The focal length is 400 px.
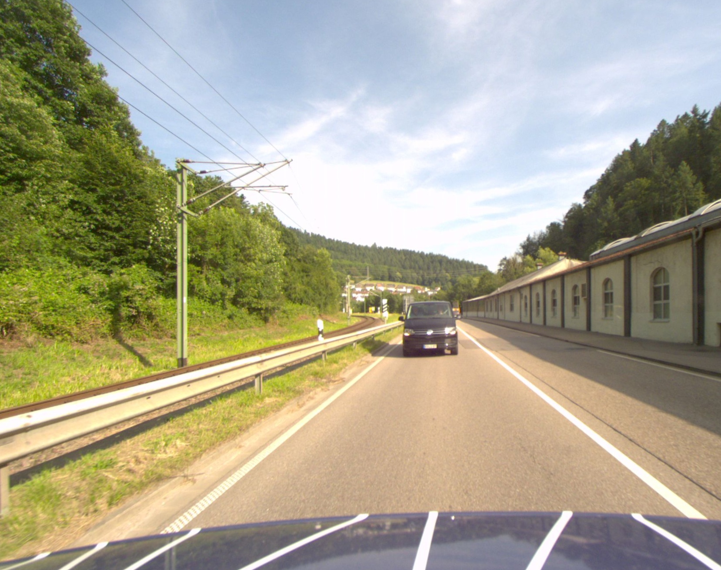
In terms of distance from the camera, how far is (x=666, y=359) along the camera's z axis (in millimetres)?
9791

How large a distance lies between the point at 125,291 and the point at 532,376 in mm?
20162

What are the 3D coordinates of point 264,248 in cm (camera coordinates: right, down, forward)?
(-822, -322, 3913)

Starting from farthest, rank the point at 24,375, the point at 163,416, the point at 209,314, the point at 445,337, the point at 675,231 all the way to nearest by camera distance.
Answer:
the point at 209,314, the point at 675,231, the point at 24,375, the point at 445,337, the point at 163,416

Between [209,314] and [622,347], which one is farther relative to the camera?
[209,314]

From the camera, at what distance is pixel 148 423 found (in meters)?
4.40

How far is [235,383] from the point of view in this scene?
20.4ft

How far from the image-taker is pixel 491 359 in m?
12.4

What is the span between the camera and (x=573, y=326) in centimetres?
2414

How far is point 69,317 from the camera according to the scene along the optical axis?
1927 cm

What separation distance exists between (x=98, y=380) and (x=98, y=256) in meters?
18.3

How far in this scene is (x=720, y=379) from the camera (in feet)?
22.2

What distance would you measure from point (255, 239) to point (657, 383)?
35.0m

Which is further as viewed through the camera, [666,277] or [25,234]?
[25,234]

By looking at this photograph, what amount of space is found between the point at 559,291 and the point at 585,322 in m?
5.71

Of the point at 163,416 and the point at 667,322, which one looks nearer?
the point at 163,416

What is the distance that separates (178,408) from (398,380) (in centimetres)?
567

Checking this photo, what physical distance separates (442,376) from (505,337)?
500 inches

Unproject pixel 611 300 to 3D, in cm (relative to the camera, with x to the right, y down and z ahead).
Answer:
(1340, 75, 1889)

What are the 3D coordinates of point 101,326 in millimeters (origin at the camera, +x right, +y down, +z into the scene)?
(-11353, 2016, 20505)

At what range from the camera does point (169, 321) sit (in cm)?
2546

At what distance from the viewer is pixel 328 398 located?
803 cm

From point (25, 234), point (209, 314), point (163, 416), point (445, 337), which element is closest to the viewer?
point (163, 416)
